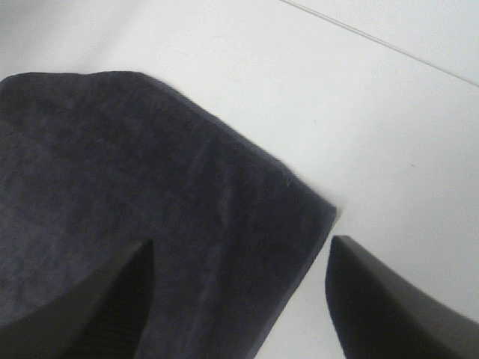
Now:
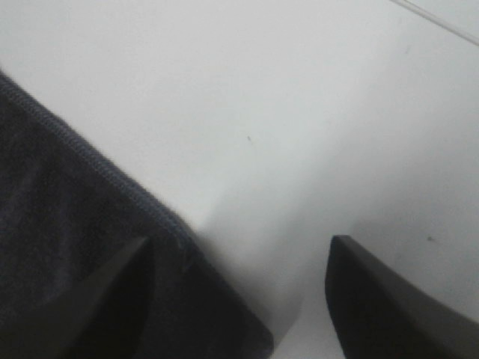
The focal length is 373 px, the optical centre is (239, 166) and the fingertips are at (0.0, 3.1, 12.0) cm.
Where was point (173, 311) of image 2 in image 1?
[283, 206]
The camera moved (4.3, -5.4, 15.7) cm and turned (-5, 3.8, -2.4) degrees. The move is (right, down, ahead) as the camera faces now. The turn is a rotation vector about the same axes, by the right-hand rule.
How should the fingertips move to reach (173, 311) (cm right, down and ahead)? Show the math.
Same point in image 1: (283, 206)
Lens distortion: small
With the camera's turn undone = (283, 206) rotated by (5, -3.8, 2.4) degrees = (257, 174)
Shift in y = 174 - 311 = -137 px
Pixels from centre = 174 - 166 = 8 px
Depth = (focal length * move down - pixels from centre * move ahead) / shift = (373 * (-5.4) - 8 * 15.7) / (-137) = (-2014.2 - 125.6) / (-137) = -2139.8 / (-137) = 15.6 cm
Right of the camera = (x - centre x) * depth / focal length = (173 - 239) * 15.6 / 373 = -2.8 cm
Down from the camera = (y - centre y) * depth / focal length = (311 - 166) * 15.6 / 373 = 6.1 cm
From the fingertips = (right, down, depth) - fingertips = (-2.8, 6.1, 15.6) - (0.0, 3.1, 12.0) = (-2.8, 3.0, 3.6) cm
If I closed now, would that point be between the fingertips? no
